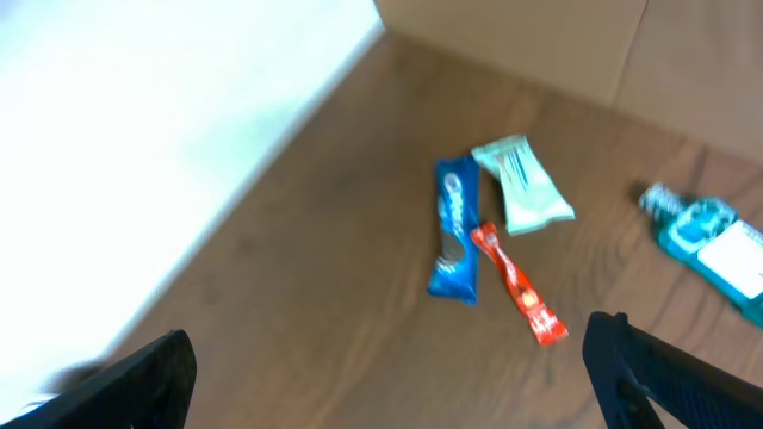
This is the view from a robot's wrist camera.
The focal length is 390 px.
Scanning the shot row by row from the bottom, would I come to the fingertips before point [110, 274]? Yes.
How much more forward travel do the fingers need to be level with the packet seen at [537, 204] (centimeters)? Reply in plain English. Close to 38.0 centimetres.
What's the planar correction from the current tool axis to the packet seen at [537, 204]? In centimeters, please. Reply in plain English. Shift 19.9 centimetres right and 12.2 centimetres down.
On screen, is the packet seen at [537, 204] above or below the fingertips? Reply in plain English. In the image, the packet seen at [537, 204] is above the fingertips.
